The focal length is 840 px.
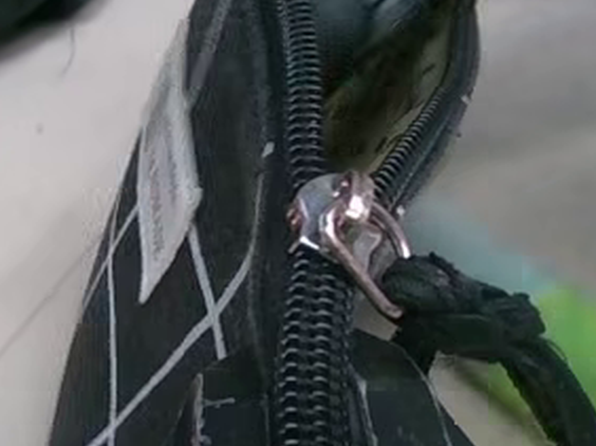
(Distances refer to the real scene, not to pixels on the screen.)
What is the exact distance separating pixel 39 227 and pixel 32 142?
0.060 metres

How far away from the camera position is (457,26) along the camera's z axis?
137 millimetres

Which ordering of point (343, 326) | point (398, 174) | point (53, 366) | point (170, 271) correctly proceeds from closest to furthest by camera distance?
point (343, 326) → point (398, 174) → point (170, 271) → point (53, 366)

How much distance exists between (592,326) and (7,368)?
0.485 feet

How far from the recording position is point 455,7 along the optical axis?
0.138 metres

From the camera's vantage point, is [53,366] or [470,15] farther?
[53,366]

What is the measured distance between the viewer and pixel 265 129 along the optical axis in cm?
10.6

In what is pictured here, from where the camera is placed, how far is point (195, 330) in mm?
112

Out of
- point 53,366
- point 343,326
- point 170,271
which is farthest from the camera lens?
point 53,366

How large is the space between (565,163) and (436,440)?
6.61 inches

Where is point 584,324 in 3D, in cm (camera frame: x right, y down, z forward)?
(5.5, 2.0, 16.5)

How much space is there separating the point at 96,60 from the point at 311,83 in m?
0.275

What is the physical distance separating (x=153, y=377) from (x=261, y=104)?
0.044 m

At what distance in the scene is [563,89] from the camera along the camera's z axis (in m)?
0.248

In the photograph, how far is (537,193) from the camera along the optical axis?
8.60 inches

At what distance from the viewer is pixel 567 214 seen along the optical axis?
210 millimetres

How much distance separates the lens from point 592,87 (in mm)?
245

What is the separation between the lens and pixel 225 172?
11.8cm

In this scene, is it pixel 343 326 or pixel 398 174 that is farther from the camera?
pixel 398 174

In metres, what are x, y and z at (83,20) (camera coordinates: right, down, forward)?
(-0.102, -0.096, 0.400)

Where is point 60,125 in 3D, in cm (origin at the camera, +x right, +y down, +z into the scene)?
(-9.2, -3.8, 32.2)

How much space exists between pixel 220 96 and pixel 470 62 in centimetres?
3.8
